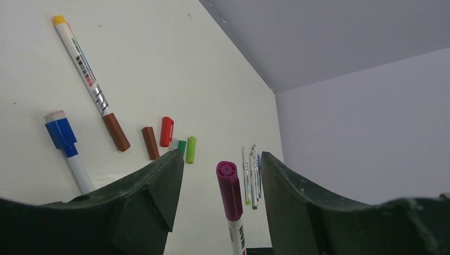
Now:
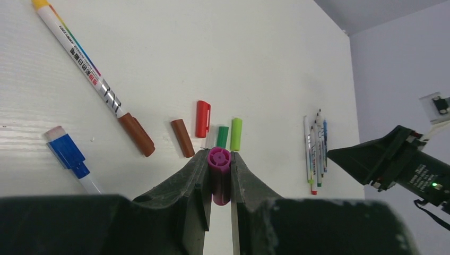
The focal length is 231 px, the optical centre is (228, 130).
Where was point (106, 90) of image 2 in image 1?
[98, 92]
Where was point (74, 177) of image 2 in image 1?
[63, 156]
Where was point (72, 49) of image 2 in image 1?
[78, 56]
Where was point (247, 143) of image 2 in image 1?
[198, 160]
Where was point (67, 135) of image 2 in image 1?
[66, 119]
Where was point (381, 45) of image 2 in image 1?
[297, 103]
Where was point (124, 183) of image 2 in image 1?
[102, 171]
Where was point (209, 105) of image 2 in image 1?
[172, 121]
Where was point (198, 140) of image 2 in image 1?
[161, 148]
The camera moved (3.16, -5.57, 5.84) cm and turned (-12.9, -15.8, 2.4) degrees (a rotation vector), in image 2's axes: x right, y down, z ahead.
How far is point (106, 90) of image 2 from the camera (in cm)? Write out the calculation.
Same point in image 1: (98, 92)
Lens distortion: small
With the camera's turn undone = (98, 92) rotated by (12.9, 15.8, -2.4) degrees = (165, 47)
Parallax in x = 165 - 106 = 59 px
Pixels from centre = 165 - 228 = -63 px
Depth = (focal length * move right - pixels from centre * move ahead) / parallax = (231 * 3.16 - (-63) * 5.84) / 59 = (729.96 - (-367.92)) / 59 = 1097.88 / 59 = 18.6 cm
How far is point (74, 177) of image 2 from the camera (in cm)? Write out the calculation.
Same point in image 1: (63, 156)
Lens distortion: small
With the camera's turn undone = (63, 156) rotated by (12.9, 15.8, -2.4) degrees = (145, 108)
Parallax in x = 145 - 74 = 71 px
Pixels from centre = 145 - 228 = -83 px
Depth = (focal length * move right - pixels from centre * move ahead) / parallax = (231 * 3.16 - (-83) * 5.84) / 71 = (729.96 - (-484.72)) / 71 = 1214.68 / 71 = 17.1 cm
